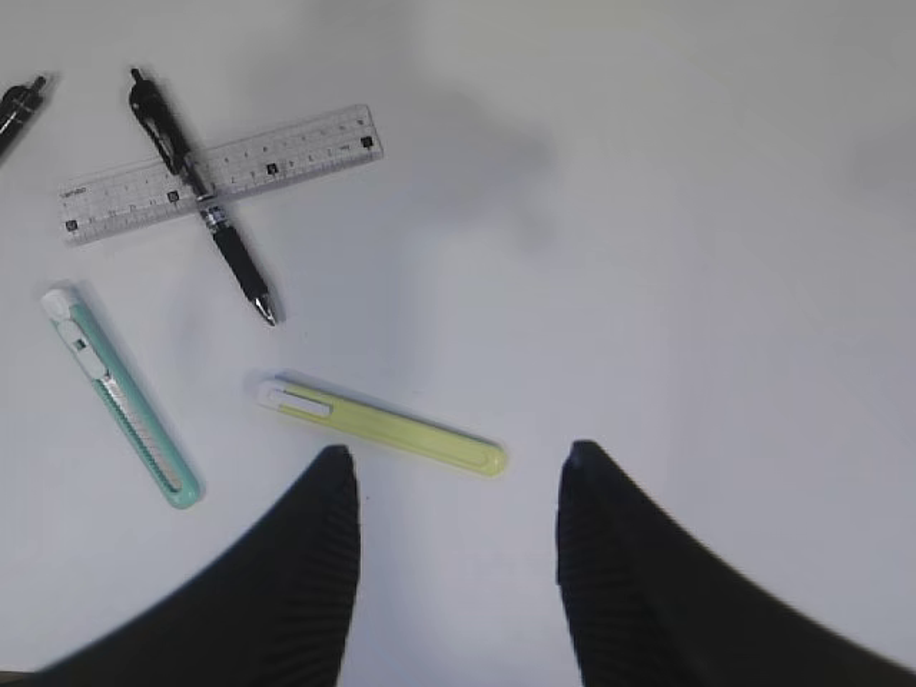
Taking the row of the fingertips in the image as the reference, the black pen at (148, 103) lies above it.
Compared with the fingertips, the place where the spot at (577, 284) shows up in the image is higher.
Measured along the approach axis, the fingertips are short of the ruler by 245 mm.
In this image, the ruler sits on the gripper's left.
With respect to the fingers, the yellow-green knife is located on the left.
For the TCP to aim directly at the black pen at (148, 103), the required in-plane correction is 147 mm left and 24 mm up.
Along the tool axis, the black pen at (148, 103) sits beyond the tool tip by 271 mm.
